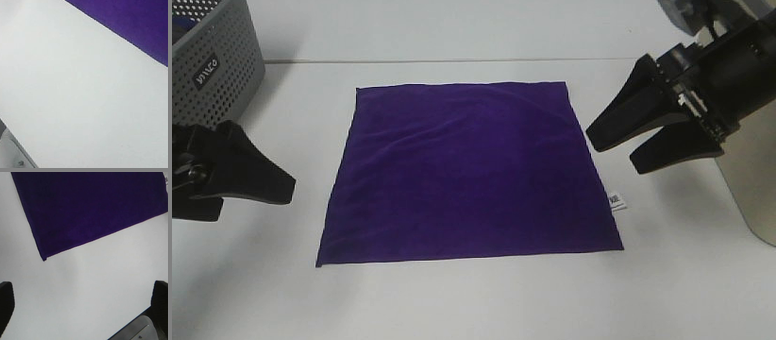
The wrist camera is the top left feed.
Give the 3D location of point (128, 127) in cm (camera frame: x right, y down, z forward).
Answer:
(3.7, 3.6, 30.2)

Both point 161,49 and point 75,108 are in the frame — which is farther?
point 75,108

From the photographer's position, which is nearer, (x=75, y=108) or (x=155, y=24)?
(x=155, y=24)

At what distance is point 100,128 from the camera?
1.053 feet

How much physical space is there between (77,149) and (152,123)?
0.09 m

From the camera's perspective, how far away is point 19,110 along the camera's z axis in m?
0.40

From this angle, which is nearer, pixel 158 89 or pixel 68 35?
pixel 158 89

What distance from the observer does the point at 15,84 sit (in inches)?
16.08

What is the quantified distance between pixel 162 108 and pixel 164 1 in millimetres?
83

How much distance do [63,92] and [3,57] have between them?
0.363ft

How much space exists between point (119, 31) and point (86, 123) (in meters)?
0.09

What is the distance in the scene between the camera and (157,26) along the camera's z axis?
279 mm

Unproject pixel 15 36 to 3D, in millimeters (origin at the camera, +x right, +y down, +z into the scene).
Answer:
(-79, -55, 409)

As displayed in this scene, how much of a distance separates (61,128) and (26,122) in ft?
0.18

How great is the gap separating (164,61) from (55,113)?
0.443 ft

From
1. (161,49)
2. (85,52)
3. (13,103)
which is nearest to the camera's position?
(161,49)

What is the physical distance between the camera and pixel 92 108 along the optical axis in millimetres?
328

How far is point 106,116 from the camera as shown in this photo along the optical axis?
31.7 centimetres

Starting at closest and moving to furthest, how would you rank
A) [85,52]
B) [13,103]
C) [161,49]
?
[161,49]
[85,52]
[13,103]

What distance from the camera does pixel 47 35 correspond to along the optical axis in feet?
1.22

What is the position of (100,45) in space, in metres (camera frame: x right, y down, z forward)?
(0.015, -0.035, 0.323)

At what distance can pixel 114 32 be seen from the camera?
0.31 meters

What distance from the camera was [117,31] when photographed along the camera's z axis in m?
0.31
